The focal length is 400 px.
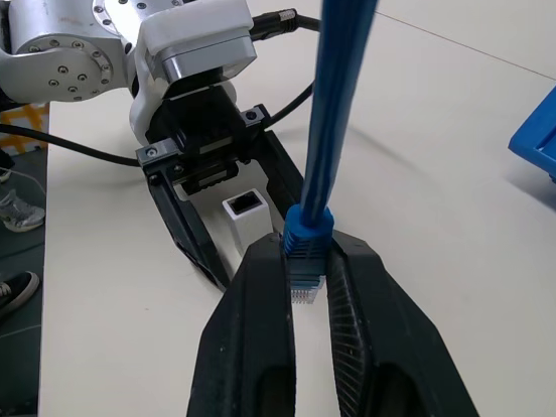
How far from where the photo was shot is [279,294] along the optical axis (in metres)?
0.069

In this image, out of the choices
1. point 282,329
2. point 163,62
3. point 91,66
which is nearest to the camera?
point 282,329

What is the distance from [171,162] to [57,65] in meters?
0.099

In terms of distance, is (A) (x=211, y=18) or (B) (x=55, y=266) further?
(B) (x=55, y=266)

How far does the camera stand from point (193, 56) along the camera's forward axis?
0.163m

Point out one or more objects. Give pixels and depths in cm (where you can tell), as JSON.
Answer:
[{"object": "cable", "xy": [343, 98]}, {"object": "coupler", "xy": [246, 217], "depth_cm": 20.3}]

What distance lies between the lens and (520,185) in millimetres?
276

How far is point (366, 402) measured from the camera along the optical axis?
6.3 centimetres

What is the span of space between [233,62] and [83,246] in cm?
18.3

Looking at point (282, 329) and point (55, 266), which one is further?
point (55, 266)

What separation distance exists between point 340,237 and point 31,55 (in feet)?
0.739

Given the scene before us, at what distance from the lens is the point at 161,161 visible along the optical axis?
0.209 metres

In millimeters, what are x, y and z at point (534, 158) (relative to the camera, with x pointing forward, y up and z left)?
(243, 30, -153)

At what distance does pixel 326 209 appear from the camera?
0.285ft

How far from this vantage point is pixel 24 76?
0.231m

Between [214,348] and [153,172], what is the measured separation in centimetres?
16.1

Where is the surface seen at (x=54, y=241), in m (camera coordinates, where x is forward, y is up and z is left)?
(0.283, -0.024, 0.163)

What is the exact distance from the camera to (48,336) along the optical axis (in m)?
0.229
